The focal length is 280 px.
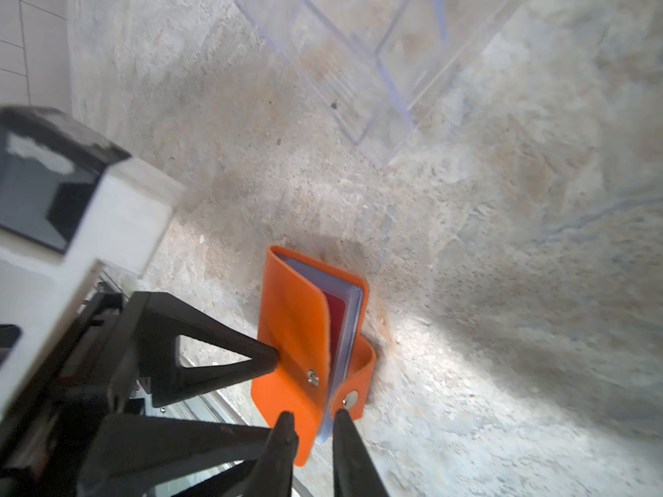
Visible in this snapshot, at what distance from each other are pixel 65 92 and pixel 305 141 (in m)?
0.579

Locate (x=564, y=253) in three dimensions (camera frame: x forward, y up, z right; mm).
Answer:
(108, -2, 83)

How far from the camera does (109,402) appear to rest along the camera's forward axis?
95 millimetres

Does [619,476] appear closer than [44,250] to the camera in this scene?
No

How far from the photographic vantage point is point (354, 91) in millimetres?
150

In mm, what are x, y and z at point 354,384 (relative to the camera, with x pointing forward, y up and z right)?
(136, -64, 11)

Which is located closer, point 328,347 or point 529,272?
point 529,272

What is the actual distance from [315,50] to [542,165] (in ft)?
0.409

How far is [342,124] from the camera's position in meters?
0.155

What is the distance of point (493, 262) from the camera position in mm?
120

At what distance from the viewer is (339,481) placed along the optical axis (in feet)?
0.203

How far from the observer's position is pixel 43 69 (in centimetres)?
45.1

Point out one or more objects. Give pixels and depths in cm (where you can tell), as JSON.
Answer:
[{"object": "red credit card", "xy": [336, 310], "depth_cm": 15.0}, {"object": "clear rack", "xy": [359, 78]}]

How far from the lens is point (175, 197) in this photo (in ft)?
0.291

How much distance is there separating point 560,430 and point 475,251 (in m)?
0.071

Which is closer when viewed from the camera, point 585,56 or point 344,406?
point 585,56

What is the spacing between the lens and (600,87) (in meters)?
0.101
